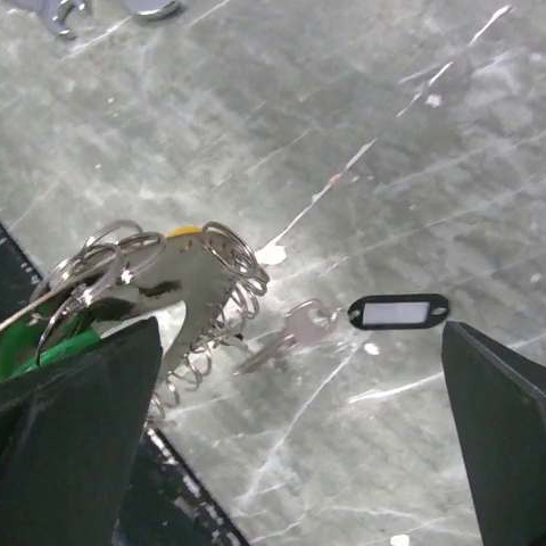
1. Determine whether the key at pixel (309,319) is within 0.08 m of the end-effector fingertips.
no
